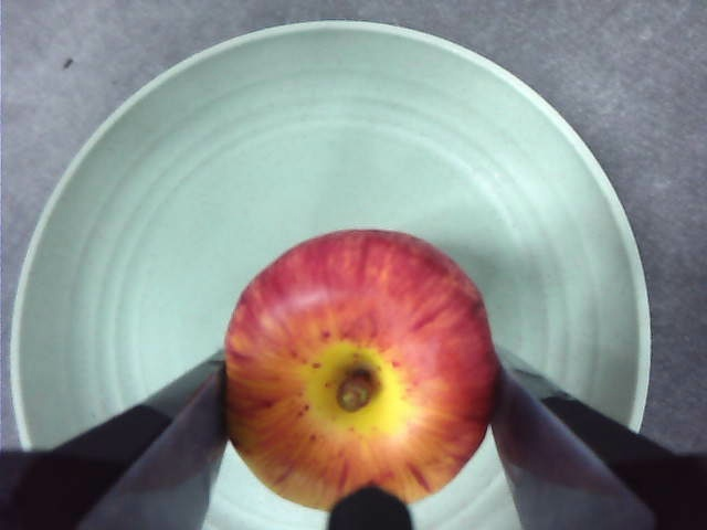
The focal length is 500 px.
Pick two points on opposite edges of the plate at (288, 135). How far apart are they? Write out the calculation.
True span: about 19.6 cm
Opposite edges: (32, 239), (625, 220)
Span in pixels = sqrt((625 - 32)^2 + (239 - 220)^2) = 593 px
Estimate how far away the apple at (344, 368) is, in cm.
11.0
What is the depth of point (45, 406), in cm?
16.9
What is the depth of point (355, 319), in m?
0.10
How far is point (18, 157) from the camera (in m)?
0.21
